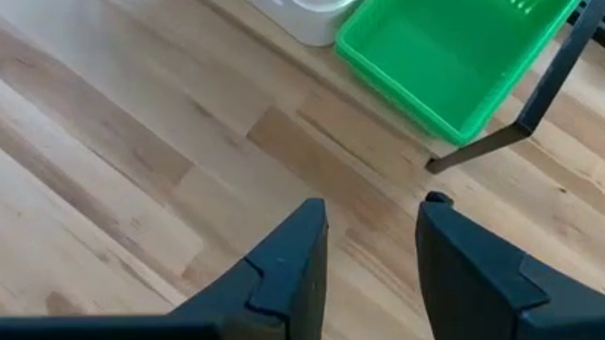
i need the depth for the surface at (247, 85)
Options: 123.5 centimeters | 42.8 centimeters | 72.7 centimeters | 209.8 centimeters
42.8 centimeters
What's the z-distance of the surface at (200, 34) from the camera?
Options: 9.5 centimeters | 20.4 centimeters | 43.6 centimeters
43.6 centimeters
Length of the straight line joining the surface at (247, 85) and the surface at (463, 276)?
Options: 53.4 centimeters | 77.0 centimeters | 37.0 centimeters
37.0 centimeters
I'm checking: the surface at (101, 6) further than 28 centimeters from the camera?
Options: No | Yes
Yes
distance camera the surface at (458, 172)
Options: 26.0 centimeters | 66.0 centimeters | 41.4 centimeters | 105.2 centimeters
41.4 centimeters
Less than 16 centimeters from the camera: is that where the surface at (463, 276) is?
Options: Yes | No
Yes
